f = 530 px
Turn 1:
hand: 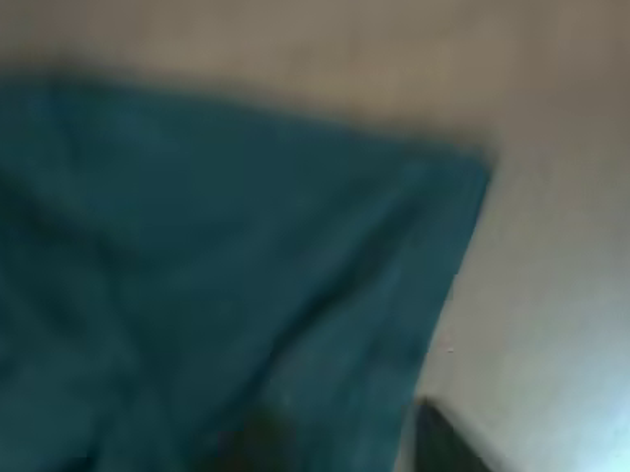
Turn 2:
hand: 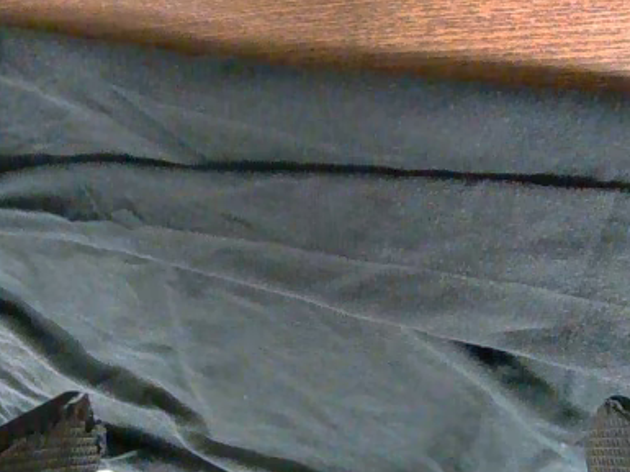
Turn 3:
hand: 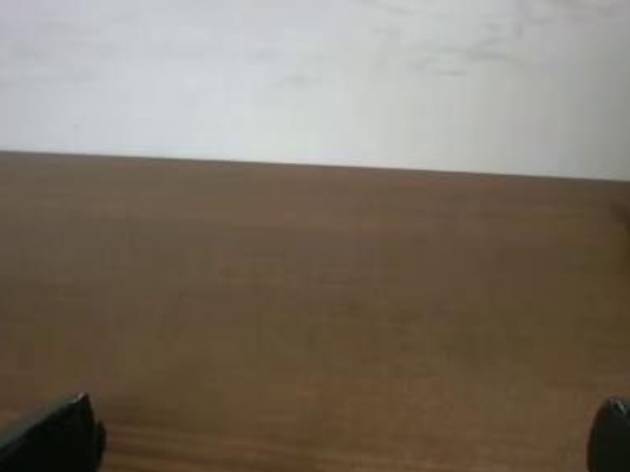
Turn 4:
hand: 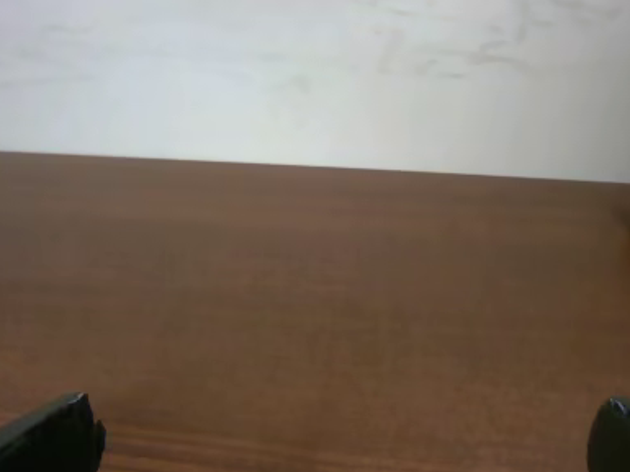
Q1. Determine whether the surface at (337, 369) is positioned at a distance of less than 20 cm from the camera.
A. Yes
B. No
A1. B.

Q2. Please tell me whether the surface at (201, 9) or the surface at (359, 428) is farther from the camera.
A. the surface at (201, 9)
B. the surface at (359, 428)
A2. A.

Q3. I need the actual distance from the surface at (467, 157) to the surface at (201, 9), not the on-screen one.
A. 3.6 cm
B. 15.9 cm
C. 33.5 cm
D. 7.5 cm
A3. C.

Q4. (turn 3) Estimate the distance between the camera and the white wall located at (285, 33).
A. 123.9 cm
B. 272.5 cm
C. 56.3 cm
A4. C.

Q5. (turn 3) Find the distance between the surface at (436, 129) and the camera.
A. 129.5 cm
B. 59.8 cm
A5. B.

